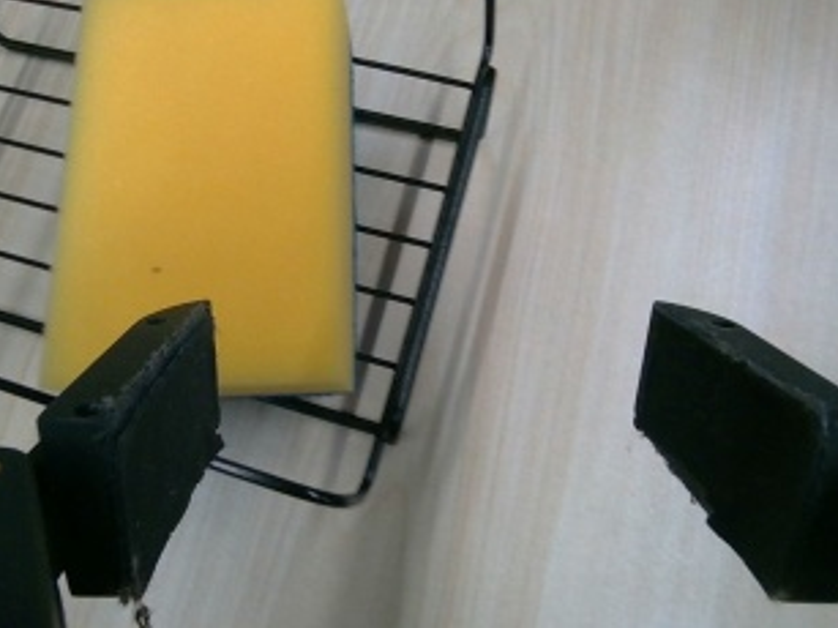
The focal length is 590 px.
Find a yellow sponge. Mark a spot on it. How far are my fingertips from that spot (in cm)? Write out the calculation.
Where the fingertips would meet: pixel (427, 340), depth ~ 11.4 cm
Yellow sponge: pixel (206, 211), depth ~ 14.4 cm
Ahead = object depth - fingertip depth = 14.4 - 11.4 = 3.0 cm
Right of the fingertips ~ -5.1 cm
Down from the fingertips ~ -2.9 cm
Total distance = sqrt(ahead**2 + right**2 + down**2) = sqrt(3.0**2 + (-5.1)**2 + (-2.9)**2) = 6.6 cm
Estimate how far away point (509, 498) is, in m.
0.180
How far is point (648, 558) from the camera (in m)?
0.173
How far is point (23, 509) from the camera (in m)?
0.057
